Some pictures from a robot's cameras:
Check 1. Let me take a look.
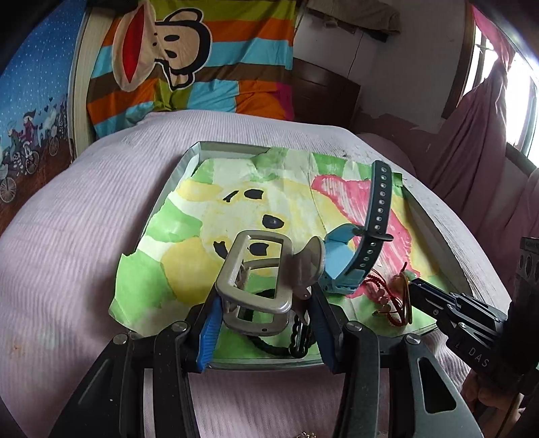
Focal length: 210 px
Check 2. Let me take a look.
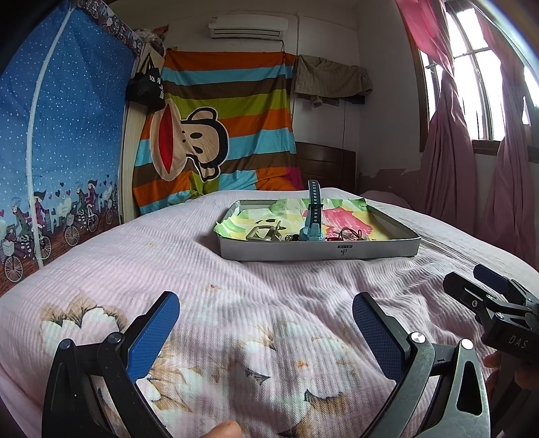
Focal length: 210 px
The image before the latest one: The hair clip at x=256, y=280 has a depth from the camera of sixteen centimetres.
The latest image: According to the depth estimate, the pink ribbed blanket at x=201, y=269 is twenty-three centimetres from the camera.
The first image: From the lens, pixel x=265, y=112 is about one hundred four centimetres away.
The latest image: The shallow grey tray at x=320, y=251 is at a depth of twenty-nine centimetres.
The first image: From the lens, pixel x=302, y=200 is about twenty-five centimetres away.
